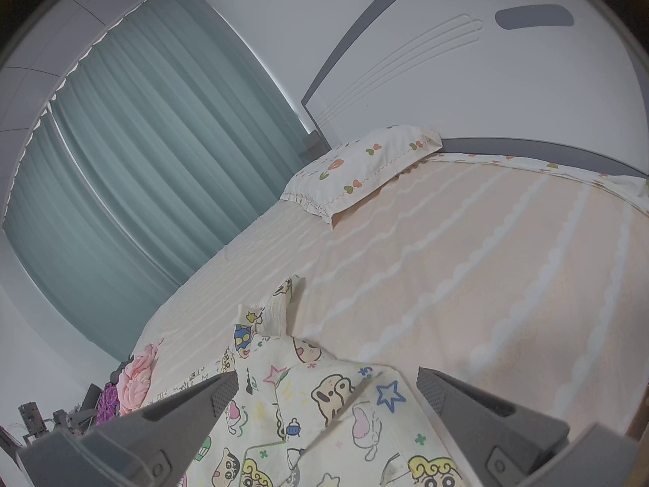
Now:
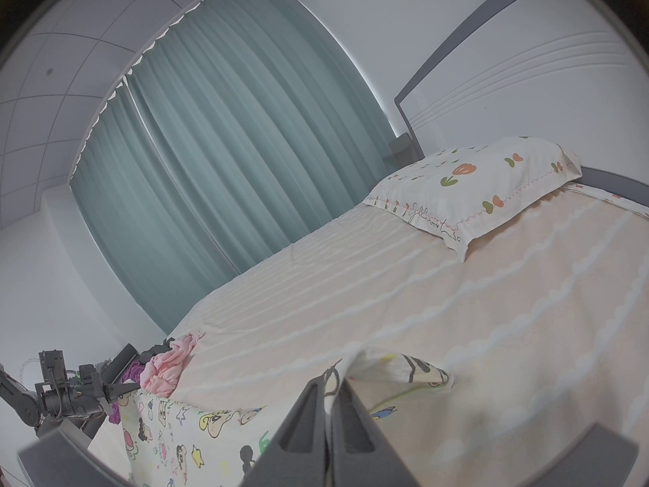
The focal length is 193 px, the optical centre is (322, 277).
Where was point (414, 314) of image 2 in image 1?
[298, 269]
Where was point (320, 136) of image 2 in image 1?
[238, 141]
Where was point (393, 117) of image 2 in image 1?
[303, 117]
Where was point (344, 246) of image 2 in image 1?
[264, 238]
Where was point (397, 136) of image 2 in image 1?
[308, 132]
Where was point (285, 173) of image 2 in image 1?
[209, 180]
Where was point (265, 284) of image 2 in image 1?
[206, 283]
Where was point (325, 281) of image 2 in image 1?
[250, 267]
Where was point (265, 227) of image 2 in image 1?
[198, 235]
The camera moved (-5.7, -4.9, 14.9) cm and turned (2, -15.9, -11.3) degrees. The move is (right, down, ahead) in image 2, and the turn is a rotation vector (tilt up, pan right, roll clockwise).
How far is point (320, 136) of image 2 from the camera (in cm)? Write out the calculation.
In image 1: (238, 141)
Lens distortion: too large to triangulate
Depth ≈ 117.7 cm
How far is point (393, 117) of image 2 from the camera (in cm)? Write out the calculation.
In image 1: (303, 117)
Lens distortion: too large to triangulate
Depth ≈ 96.8 cm
